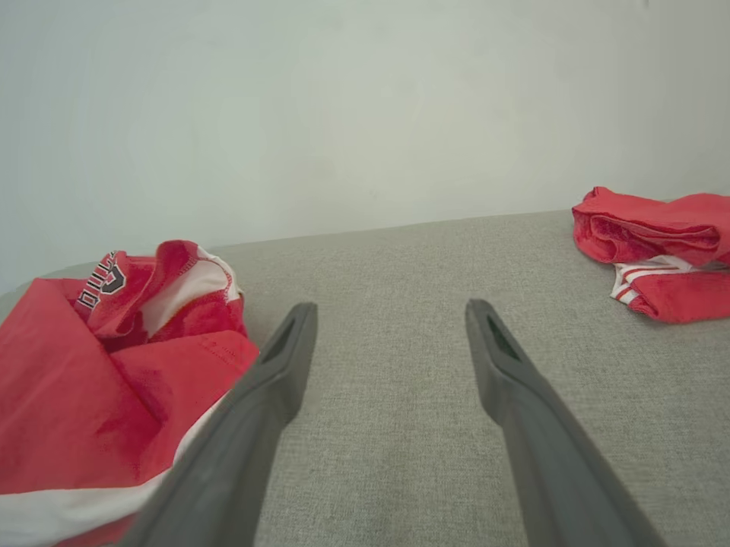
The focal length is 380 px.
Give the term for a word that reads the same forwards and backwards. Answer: A palindrome
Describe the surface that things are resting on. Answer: They are resting on a flat surface covered in grey woven fabric.
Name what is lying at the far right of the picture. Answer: A folded red and white cloth item
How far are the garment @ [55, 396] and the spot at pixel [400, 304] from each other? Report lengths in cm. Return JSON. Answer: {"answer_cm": 21.6}
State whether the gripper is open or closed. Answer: The gripper is open.
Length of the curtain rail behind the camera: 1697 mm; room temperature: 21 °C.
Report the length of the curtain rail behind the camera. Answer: The curtain rail behind the camera is 1697 mm long.
